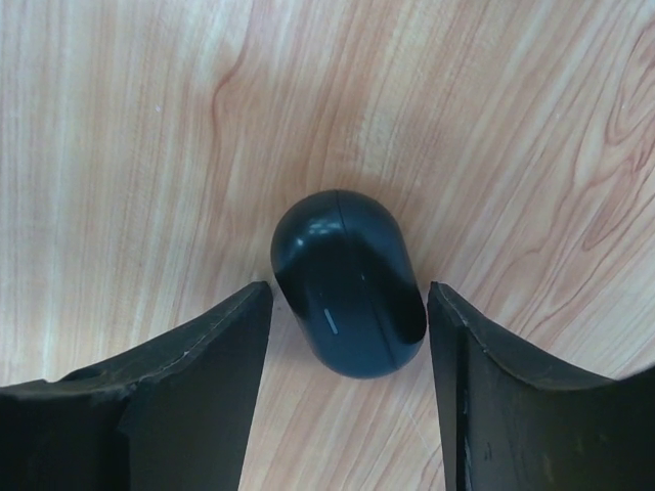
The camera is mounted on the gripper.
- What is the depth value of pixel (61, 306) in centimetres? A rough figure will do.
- 16 cm, roughly.
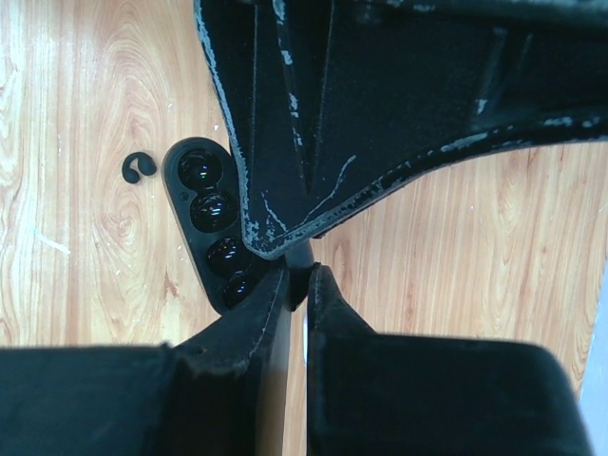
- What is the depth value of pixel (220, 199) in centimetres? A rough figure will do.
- 14 cm, roughly.
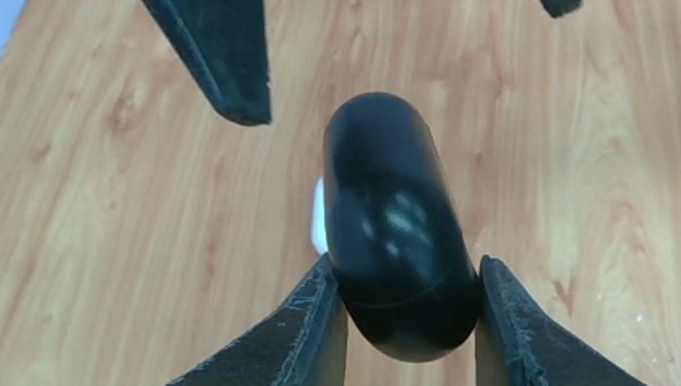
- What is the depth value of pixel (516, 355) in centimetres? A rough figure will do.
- 9 cm, roughly.
